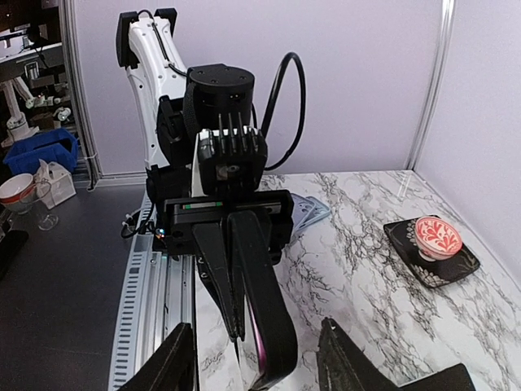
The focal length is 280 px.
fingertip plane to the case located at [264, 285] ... 1.2 centimeters
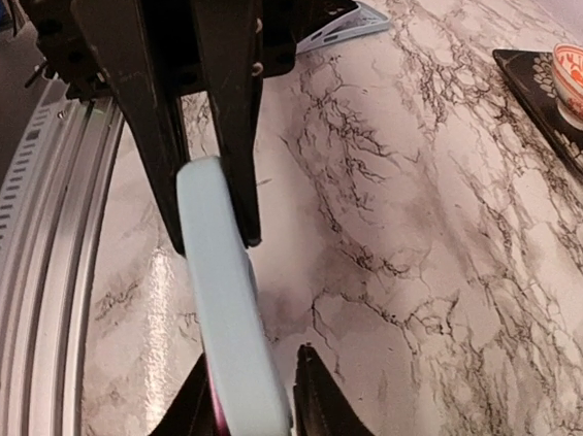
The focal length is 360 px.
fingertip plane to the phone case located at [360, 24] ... 37.1 centimeters
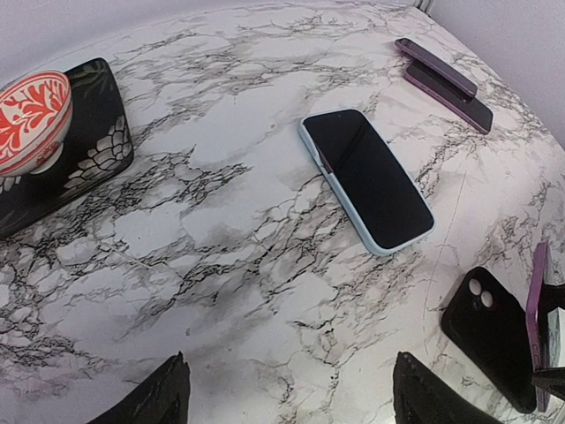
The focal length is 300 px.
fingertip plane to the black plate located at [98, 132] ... 19.0 centimeters
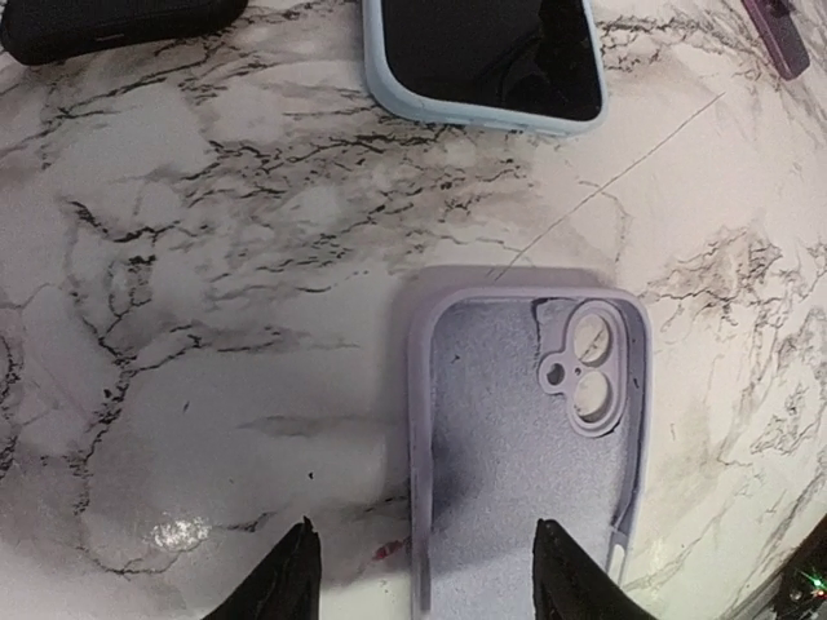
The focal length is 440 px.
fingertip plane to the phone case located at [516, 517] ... 2.4 centimeters
